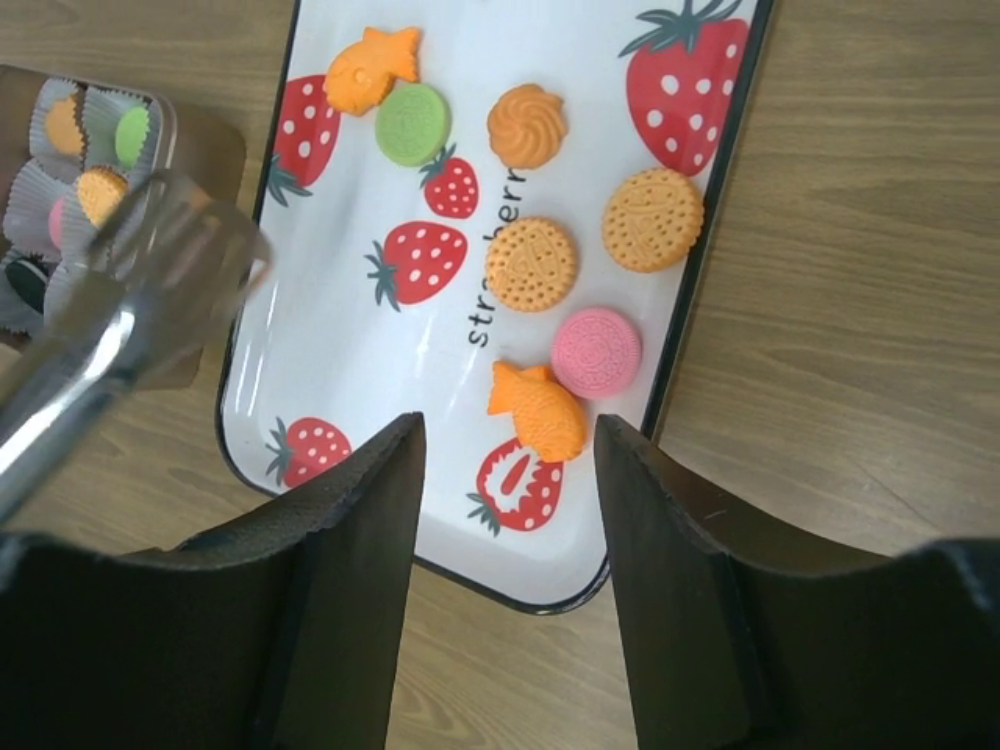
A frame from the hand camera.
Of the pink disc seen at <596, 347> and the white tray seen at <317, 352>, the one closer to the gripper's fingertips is the pink disc.
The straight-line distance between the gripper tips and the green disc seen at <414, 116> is 9.8 in.
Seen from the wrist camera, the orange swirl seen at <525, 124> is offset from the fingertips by 0.4 in right.
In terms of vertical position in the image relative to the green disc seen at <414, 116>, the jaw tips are further down.
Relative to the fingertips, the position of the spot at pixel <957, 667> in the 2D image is lower.
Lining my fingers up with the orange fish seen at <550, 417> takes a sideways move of 0.9 in right.
